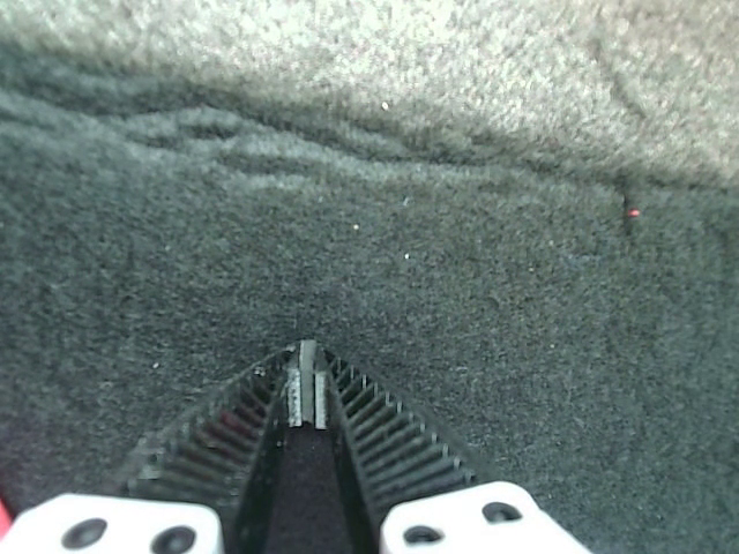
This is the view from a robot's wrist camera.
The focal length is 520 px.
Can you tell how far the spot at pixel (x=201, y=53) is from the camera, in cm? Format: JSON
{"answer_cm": 11.4}

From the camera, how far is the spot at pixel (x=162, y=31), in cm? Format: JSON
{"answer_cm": 11.2}

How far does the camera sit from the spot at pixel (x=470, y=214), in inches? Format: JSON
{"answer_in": 5.0}

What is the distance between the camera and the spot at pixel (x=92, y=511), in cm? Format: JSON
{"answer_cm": 7.2}

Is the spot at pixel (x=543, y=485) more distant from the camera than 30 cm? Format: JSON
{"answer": false}

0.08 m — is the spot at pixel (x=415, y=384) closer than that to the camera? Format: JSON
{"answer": false}

